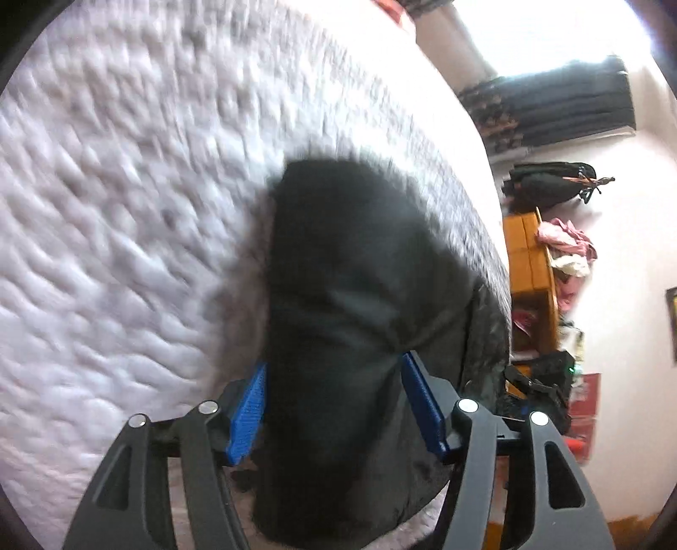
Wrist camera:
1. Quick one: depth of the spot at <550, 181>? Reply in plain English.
The depth is 169.6 centimetres.
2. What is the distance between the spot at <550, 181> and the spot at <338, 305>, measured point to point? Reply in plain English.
I'd say 275.2 centimetres.
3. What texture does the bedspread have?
It has a bumpy, quilted-looking texture.
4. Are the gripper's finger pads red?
No, the gripper's finger pads are blue.
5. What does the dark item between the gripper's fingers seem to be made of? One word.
Fabric
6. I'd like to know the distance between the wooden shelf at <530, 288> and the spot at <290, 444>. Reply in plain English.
It's about 221.7 centimetres.
